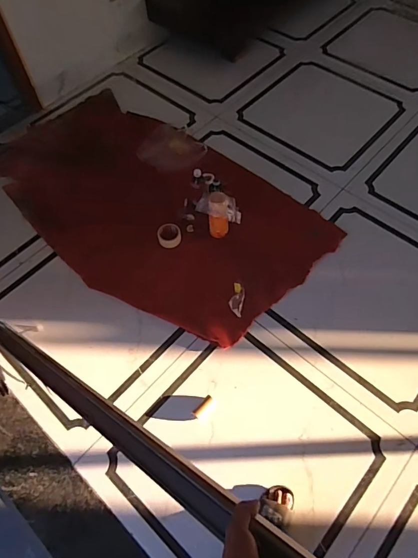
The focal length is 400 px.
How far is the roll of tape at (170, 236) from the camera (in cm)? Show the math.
Endpoints: (169, 223), (169, 249)
Actual size ≈ 11.4 cm
Size in the image = 249 - 223 = 26 px
Distance = focal length * actual size / size in the image = 400 * 11.4 / 26 = 175.4 cm
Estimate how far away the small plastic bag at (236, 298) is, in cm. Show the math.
Endpoints: (240, 283), (234, 314)
Actual size ≈ 12.4 cm
Size in the image = sqrt((240 - 234)^2 + (314 - 283)^2) = 32 px
Distance = focal length * actual size / size in the image = 400 * 12.4 / 32 = 155.0 cm
